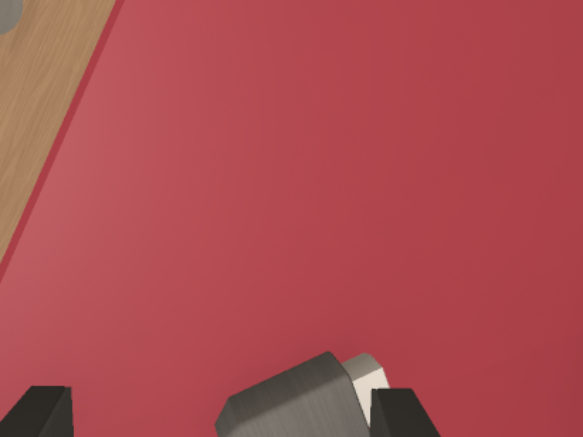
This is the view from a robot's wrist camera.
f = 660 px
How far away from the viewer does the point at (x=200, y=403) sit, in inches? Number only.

7.0

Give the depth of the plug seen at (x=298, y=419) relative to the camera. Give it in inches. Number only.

6.6

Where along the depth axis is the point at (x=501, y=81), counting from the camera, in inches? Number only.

7.2

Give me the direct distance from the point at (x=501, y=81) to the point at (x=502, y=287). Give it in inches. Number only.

2.3

